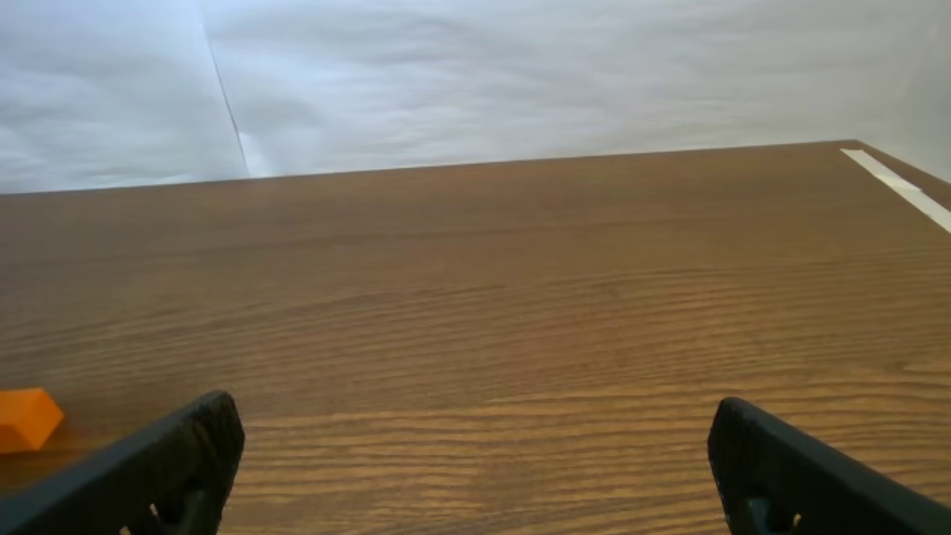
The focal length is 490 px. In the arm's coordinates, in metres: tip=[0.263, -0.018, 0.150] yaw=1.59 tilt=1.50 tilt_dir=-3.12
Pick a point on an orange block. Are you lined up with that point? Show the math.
Orange block: at (31, 415)
Going straight down, the gripper lands: below the picture
Gap right in the picture ≈ -0.270 m
Gap up in the picture ≈ 0.123 m
Picture right, in the arm's axes = (cos(yaw), sin(yaw)) = (cos(1.59), sin(1.59)) = (-0.019, 1.000)
Picture up, in the arm's axes = (-sin(yaw), cos(yaw)) = (-1.000, -0.019)
Move = gap right × picture right + gap up × picture up = -0.270 × (-0.019, 1.000) + 0.123 × (-1.000, -0.019) = (-0.118, -0.272) m
New position = tip + move = (0.263, -0.018) + (-0.118, -0.272) = (0.145, -0.290) m
Length of the move = √((-0.118)² + (-0.272)²) = 0.296 m
Lined up (within 0.02 m)? 0.296 ≥ 0.02, so no
